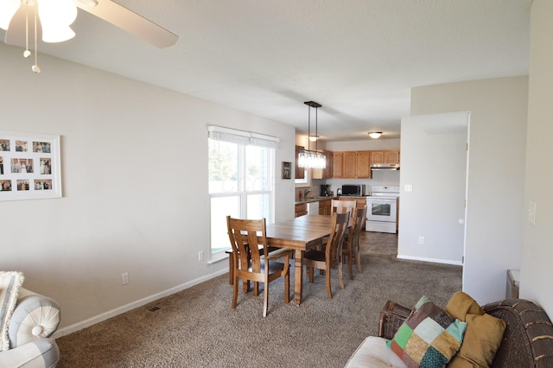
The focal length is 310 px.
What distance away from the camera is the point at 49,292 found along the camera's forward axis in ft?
8.48

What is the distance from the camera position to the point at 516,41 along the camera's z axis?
2.21m

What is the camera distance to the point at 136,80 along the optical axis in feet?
10.6

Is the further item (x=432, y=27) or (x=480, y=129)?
(x=480, y=129)

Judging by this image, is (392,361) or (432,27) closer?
(392,361)

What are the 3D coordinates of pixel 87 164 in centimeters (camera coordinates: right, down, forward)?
(-170, -18, 283)

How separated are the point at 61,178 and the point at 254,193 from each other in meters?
2.86

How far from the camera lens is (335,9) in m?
1.80

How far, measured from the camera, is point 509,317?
137 centimetres

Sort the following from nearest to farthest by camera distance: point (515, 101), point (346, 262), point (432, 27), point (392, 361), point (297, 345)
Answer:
point (392, 361) → point (432, 27) → point (297, 345) → point (515, 101) → point (346, 262)

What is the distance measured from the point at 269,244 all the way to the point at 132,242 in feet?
4.60

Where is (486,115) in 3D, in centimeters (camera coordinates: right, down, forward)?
(207, -68, 310)

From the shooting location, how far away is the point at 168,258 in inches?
142

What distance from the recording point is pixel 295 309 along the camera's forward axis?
3.16 metres

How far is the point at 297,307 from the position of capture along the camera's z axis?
322 centimetres

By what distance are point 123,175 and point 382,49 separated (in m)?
2.61

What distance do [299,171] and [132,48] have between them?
483 centimetres

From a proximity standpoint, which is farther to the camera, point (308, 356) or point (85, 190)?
point (85, 190)

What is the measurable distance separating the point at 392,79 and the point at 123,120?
2689mm

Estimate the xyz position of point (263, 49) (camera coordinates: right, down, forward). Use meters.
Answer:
(-0.10, -1.03, 2.40)

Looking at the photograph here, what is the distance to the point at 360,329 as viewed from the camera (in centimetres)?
276

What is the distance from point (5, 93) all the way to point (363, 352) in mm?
3017

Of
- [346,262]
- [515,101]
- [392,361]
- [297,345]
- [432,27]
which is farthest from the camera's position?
[346,262]
